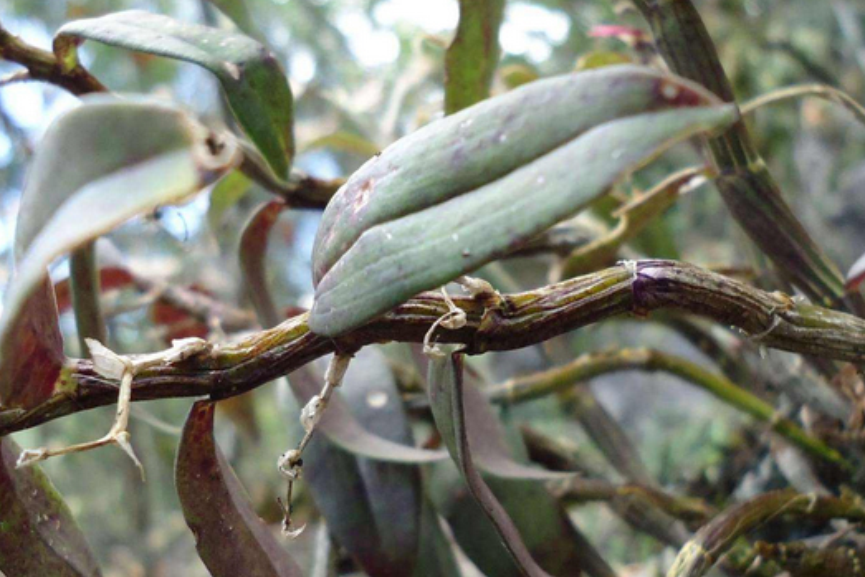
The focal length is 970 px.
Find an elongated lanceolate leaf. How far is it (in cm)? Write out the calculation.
Location: (492, 217)
Endpoints: (310, 319), (733, 108)
Apparent span = √((733 - 310)² + (319 - 108)²) = 473 px
Physical span ≈ 6.6 cm
Depth = focal length × physical span / apparent span = 970 × 6.6 / 473 = 13.5 cm
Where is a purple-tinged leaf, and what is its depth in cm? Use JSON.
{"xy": [96, 197], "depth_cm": 12.9}
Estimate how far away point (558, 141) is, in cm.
13.5
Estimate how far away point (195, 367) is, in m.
0.172
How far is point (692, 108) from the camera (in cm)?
12.9
